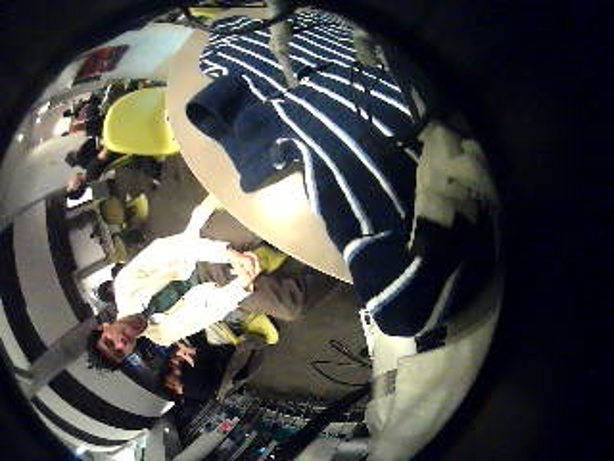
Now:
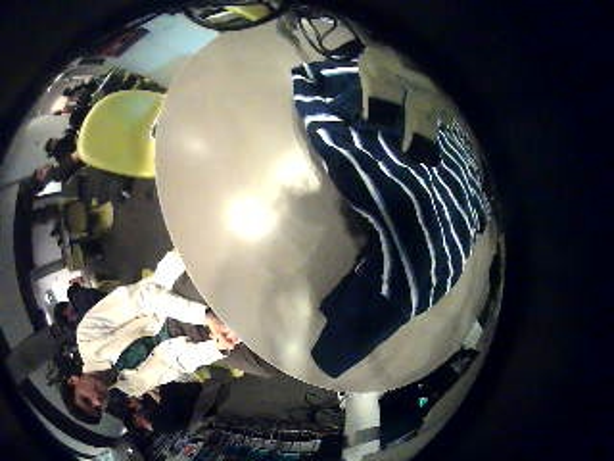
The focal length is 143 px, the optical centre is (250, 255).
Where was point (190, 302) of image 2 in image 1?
[214, 241]
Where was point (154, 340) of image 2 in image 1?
[185, 285]
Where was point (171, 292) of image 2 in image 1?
[198, 236]
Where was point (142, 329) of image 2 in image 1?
[174, 273]
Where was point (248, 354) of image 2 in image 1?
[270, 292]
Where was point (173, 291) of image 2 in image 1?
[200, 235]
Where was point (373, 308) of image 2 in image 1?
moved
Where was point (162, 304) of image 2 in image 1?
[190, 247]
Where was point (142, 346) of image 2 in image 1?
[174, 291]
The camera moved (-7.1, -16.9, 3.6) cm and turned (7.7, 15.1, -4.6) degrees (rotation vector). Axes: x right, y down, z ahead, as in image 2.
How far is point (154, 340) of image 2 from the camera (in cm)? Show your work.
Same point in image 1: (185, 285)
Lens distortion: too large to triangulate
Estimated depth ≈ 47.7 cm
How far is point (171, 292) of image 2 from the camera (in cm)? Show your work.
Same point in image 1: (198, 236)
Lens distortion: too large to triangulate
Estimated depth ≈ 48.6 cm
